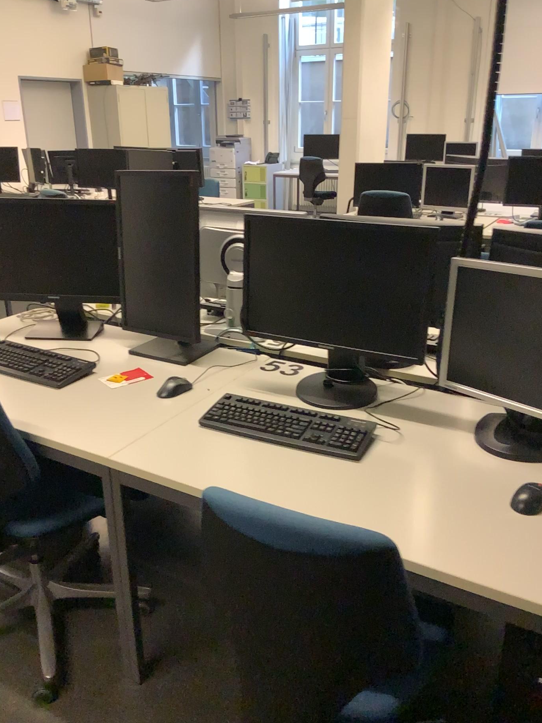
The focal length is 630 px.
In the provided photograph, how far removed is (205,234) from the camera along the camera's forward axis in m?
2.42

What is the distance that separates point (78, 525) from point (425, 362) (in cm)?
117

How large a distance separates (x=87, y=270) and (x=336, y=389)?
1064 mm

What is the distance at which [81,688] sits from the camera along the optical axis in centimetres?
178

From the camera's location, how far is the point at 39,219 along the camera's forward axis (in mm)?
2288

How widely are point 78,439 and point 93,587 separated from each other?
0.69 m

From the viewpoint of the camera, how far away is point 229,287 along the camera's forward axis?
249 centimetres

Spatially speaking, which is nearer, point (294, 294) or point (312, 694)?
point (312, 694)

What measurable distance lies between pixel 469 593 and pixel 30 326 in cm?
194

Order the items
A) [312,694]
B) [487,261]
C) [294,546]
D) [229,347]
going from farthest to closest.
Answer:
[229,347], [487,261], [312,694], [294,546]

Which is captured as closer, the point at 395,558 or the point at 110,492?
the point at 395,558

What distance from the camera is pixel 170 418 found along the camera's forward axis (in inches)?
69.2

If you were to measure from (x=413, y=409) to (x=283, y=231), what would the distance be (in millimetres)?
622

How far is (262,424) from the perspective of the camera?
167 centimetres

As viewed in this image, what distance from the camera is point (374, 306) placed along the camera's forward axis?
171 cm

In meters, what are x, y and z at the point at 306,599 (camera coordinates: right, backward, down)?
(0.06, -1.03, 0.38)

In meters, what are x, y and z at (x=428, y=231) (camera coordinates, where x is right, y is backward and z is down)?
(0.40, -1.61, -0.33)

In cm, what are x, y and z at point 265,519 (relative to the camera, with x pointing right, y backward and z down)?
(-1, -100, 25)

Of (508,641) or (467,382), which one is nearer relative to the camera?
(508,641)

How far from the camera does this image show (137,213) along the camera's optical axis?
213cm

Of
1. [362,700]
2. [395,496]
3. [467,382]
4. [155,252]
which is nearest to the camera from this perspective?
[362,700]

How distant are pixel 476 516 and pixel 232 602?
54cm

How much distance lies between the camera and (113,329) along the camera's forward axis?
2428 mm
